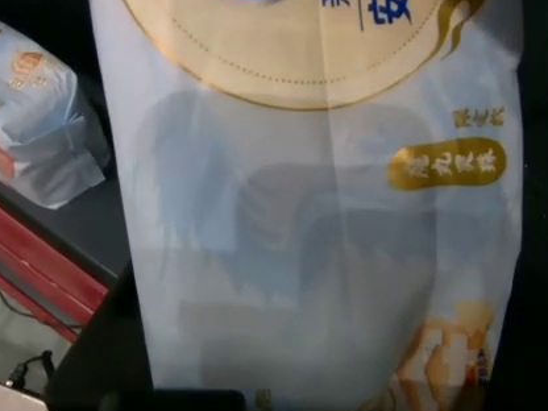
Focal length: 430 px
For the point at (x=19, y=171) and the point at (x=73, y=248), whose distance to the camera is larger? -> the point at (x=73, y=248)
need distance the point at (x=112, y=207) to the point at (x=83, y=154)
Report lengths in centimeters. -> roughly 4.7 centimeters
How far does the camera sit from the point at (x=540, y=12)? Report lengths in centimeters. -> roughly 29.7 centimeters
